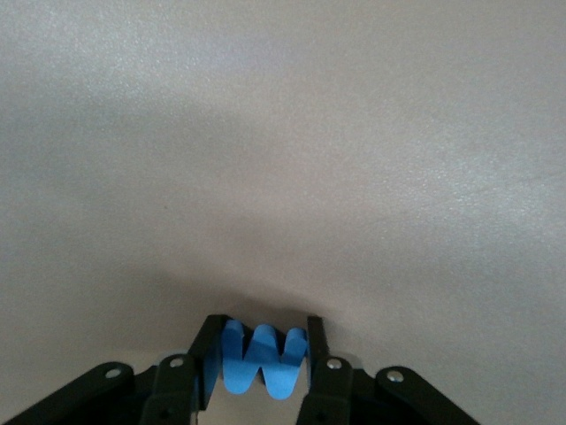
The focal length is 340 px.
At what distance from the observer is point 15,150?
0.466 feet

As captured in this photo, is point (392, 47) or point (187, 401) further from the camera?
point (392, 47)

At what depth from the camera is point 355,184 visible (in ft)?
0.477

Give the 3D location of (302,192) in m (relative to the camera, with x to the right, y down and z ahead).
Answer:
(0.007, -0.010, 0.146)

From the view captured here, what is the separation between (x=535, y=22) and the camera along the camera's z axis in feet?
0.443

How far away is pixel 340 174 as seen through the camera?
144 millimetres

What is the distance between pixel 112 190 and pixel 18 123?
46mm

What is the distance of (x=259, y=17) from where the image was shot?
0.134 metres

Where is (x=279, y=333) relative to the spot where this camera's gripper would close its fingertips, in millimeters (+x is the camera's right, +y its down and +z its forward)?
(7, -9, -8)

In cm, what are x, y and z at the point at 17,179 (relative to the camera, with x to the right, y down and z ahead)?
(-11.4, -1.6, 14.4)

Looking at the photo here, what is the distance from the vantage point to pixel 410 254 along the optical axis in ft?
0.494

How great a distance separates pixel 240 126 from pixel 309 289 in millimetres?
76

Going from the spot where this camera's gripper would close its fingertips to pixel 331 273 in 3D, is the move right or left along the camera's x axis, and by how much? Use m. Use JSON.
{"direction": "right", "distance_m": 0.030}

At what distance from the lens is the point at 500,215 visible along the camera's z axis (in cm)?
14.8

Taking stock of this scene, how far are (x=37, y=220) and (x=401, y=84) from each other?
0.164 meters

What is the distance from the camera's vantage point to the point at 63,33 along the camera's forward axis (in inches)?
5.30

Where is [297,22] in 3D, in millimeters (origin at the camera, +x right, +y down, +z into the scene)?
(5, -76, 135)

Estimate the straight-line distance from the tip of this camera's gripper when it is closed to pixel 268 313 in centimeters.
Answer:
2.1

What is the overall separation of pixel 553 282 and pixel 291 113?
0.455ft

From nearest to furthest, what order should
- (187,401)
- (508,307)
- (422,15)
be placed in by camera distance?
1. (187,401)
2. (422,15)
3. (508,307)

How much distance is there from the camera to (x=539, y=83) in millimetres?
139

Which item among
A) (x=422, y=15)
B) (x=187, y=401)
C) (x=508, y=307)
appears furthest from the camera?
(x=508, y=307)

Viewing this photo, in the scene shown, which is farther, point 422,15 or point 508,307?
point 508,307

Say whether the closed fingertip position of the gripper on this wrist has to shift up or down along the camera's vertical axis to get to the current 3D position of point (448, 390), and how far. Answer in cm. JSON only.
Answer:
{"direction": "down", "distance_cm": 2.0}

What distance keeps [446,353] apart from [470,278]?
3.8 cm

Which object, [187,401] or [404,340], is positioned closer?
[187,401]

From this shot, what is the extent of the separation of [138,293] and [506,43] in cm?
18.7
